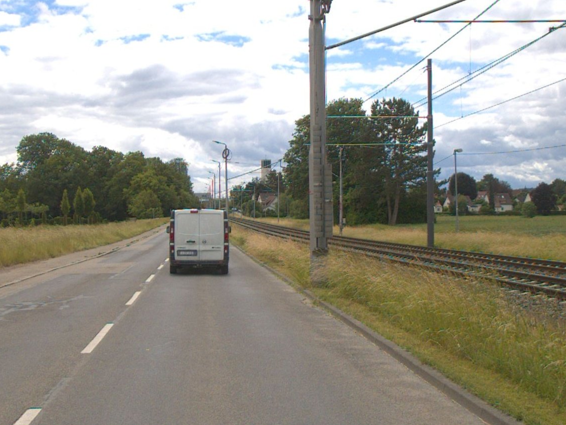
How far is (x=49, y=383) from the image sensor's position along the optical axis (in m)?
7.85

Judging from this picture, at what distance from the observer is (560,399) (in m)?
6.73

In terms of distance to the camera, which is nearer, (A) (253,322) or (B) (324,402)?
(B) (324,402)

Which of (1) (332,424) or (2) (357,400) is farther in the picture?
(2) (357,400)

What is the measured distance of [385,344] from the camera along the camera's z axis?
1035 cm

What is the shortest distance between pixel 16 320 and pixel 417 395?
8.33 metres

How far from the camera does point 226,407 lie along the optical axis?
6887 millimetres

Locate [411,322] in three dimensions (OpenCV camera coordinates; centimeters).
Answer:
(175, 142, 1113)

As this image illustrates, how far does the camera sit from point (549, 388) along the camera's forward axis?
6.90m

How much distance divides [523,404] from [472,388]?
0.81 meters

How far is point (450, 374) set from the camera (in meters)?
7.93

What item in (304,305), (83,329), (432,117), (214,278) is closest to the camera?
(83,329)

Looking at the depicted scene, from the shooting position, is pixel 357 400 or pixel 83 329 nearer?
pixel 357 400

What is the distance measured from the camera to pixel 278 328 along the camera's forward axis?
12441mm

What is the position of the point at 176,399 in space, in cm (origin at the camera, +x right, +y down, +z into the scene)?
(-96, 161, 722)

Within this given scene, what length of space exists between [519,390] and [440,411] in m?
0.73

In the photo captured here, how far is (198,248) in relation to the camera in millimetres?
23791

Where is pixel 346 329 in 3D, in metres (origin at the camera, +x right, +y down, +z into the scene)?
(0.96, 1.68, 12.30)

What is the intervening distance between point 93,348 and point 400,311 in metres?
4.55

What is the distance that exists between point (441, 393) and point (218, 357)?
120 inches

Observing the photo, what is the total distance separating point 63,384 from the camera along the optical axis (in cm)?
784

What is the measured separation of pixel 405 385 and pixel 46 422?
3511mm

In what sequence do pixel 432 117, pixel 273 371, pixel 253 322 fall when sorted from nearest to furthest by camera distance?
1. pixel 273 371
2. pixel 253 322
3. pixel 432 117
